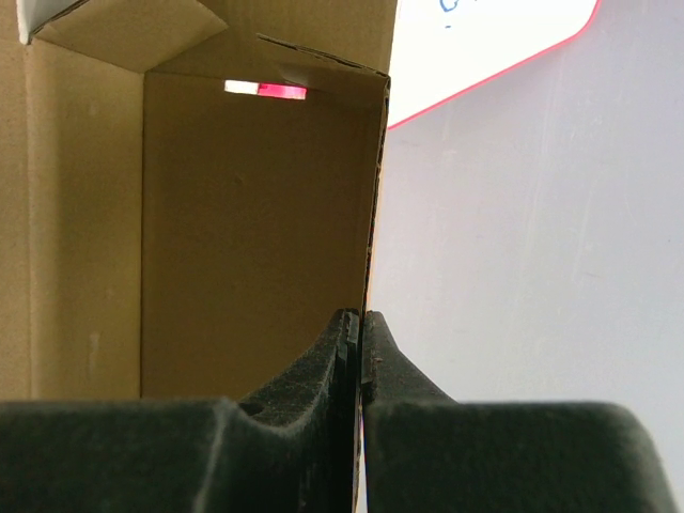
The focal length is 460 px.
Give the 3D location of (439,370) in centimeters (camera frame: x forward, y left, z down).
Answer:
(65.5, -14.1, 16.3)

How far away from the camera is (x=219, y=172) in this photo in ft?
0.590

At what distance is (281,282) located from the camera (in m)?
0.186

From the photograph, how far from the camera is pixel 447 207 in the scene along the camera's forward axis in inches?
24.17

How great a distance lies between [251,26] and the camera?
0.500 ft

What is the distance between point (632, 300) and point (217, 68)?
59.1cm

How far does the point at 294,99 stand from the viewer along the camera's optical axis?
0.170 meters

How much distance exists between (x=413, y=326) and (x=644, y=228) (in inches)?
12.82

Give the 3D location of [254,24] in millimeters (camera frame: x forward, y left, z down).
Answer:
(152, 28, -75)

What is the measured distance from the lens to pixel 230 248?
186mm

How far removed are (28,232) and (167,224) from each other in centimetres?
5.3

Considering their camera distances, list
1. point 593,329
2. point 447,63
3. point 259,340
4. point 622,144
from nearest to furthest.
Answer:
point 259,340 < point 447,63 < point 622,144 < point 593,329

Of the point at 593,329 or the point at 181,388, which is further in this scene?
the point at 593,329

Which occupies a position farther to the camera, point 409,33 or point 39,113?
point 409,33

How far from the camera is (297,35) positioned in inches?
5.93

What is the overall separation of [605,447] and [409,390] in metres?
0.053

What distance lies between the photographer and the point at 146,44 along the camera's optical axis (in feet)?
0.506

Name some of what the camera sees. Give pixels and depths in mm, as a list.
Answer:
- box [244, 214]: 183 mm
